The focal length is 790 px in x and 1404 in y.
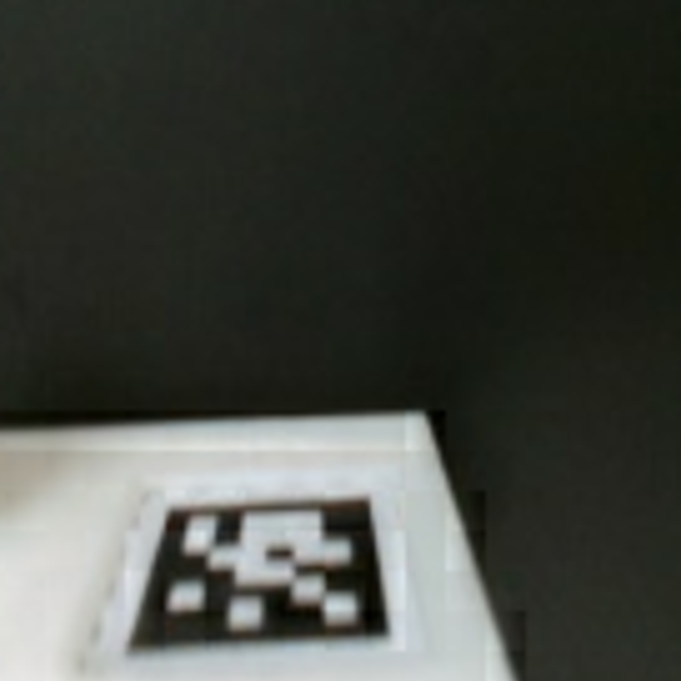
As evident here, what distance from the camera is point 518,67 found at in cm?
9.9

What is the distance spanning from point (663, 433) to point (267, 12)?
0.06 metres

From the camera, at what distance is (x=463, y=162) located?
3.93 inches

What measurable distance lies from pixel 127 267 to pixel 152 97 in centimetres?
1.2

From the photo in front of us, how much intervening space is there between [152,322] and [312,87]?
2.6cm

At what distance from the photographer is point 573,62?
0.327 feet

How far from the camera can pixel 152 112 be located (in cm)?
9.7

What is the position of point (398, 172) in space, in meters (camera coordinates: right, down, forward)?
(0.007, -0.012, 0.099)

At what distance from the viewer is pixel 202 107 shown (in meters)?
0.10

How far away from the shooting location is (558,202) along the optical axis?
10.1 cm

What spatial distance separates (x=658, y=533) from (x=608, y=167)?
2.9 cm

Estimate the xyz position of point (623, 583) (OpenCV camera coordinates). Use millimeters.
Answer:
(38, 18, 107)

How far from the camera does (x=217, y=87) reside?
97 millimetres

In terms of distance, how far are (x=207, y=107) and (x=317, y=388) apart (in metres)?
0.02

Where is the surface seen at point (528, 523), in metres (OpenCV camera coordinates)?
(0.025, 0.014, 0.106)

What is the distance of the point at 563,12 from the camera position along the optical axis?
0.324 ft

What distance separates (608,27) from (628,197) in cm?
1.2

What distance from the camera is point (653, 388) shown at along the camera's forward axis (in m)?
0.10
